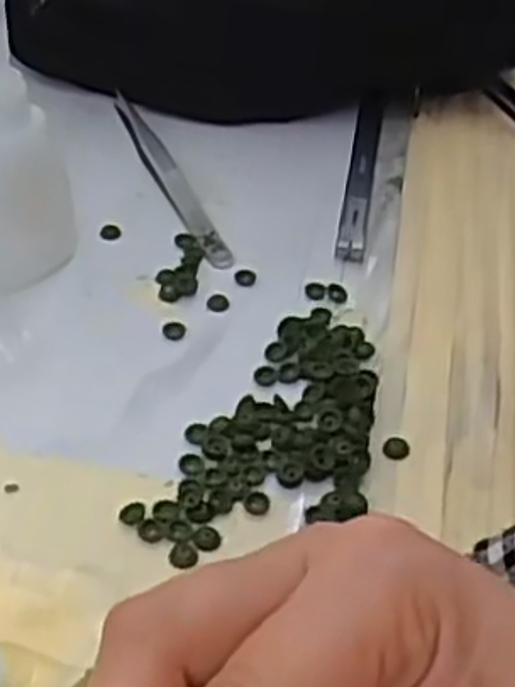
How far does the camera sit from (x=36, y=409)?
33.6 centimetres

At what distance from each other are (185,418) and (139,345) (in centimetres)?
4.0

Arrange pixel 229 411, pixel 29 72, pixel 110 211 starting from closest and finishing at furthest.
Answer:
pixel 229 411
pixel 110 211
pixel 29 72

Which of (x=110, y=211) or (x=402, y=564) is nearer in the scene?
(x=402, y=564)

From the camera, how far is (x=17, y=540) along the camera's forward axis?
0.30 m

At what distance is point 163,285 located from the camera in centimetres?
39.3

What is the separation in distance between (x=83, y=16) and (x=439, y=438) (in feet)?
0.86

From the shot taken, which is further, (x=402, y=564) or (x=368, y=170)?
(x=368, y=170)

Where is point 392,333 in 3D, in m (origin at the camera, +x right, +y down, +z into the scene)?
(0.048, -0.004, 0.375)

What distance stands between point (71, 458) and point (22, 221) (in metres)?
0.10

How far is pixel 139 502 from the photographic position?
1.030ft

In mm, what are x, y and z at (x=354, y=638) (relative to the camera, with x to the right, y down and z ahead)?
(16, 49, 176)

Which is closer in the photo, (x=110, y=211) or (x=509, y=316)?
(x=509, y=316)

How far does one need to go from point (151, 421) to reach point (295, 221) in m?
0.12

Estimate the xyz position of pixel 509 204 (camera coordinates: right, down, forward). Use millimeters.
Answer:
(105, -58, 442)

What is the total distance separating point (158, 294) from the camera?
1.279ft

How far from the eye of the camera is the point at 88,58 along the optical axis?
485 mm

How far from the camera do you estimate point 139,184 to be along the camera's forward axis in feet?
1.44

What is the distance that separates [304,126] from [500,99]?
0.290ft

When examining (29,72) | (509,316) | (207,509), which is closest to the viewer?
(207,509)

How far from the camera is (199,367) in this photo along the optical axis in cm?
36.2

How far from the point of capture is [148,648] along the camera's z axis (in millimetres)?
177
